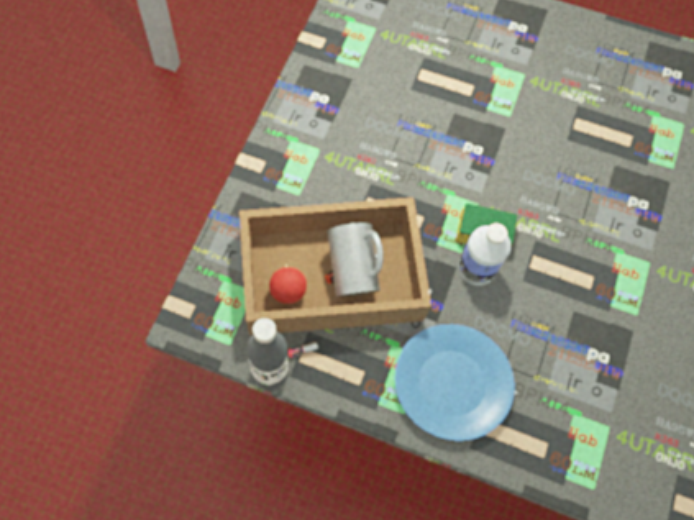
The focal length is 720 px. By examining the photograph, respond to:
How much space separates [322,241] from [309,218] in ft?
0.189

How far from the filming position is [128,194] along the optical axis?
222.2 cm

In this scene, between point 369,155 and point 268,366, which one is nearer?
point 268,366

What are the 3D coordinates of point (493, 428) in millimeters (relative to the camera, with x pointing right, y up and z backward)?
(231, -269, -1161)

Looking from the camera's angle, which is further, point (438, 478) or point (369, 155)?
point (438, 478)

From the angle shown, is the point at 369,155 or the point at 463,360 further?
the point at 369,155

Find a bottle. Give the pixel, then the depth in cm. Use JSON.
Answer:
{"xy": [268, 356], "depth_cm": 103.5}

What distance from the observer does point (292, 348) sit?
1201 millimetres

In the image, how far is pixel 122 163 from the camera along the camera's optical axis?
2.266m

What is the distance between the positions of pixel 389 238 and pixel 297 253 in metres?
0.167

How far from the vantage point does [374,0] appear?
1531 millimetres

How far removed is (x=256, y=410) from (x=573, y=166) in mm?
1067

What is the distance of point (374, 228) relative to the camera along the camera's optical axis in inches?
51.63

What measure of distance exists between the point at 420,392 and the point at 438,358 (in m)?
0.068

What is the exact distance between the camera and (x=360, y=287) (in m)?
1.182

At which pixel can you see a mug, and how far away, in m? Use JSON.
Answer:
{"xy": [355, 260], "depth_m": 1.188}

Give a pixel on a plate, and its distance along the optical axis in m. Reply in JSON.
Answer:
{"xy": [455, 383], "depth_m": 1.203}

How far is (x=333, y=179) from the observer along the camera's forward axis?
53.20 inches

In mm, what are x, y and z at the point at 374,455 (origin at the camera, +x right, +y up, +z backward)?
(74, -528, -1946)

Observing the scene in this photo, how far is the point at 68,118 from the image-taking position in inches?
91.39
